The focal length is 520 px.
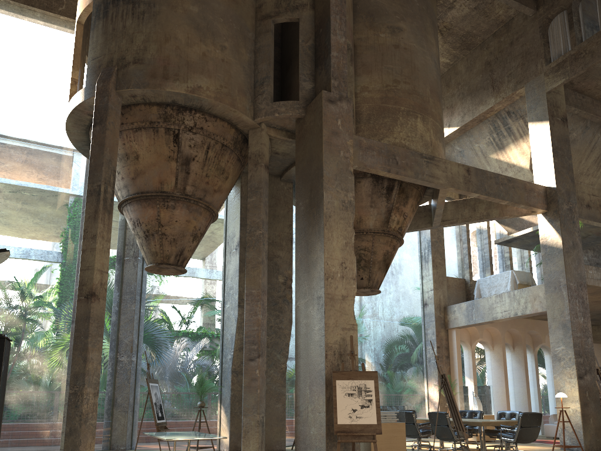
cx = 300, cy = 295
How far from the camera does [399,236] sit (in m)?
12.1

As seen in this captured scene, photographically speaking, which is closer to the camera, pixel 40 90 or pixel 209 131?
pixel 209 131

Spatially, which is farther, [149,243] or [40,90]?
[40,90]

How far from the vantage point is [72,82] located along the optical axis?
9.93 m

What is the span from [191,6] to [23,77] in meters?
19.9

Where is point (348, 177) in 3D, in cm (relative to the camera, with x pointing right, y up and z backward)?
(85, 207, -903)

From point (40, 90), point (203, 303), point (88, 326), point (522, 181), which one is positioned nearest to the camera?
point (88, 326)

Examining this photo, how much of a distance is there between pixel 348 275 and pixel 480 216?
634cm

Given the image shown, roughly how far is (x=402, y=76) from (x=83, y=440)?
31.7 feet

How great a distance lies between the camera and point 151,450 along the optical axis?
461 inches

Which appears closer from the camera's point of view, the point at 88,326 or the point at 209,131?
the point at 88,326

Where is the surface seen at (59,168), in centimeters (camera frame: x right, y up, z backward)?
(-2161, 1139, -4626)

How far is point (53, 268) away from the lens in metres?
54.9

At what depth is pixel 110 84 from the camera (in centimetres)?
883

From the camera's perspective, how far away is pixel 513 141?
1516 cm

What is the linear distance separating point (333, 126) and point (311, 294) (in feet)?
9.83

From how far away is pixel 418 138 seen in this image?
37.1ft

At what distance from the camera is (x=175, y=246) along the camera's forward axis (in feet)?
32.8

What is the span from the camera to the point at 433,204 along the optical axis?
13281 millimetres

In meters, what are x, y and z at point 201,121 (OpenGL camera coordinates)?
(-1.84, 3.21, -9.57)

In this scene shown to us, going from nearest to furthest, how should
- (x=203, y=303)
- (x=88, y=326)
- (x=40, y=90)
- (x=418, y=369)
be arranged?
(x=88, y=326)
(x=40, y=90)
(x=203, y=303)
(x=418, y=369)

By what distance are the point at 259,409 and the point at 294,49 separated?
8614 mm

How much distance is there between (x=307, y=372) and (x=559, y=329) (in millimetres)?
6964
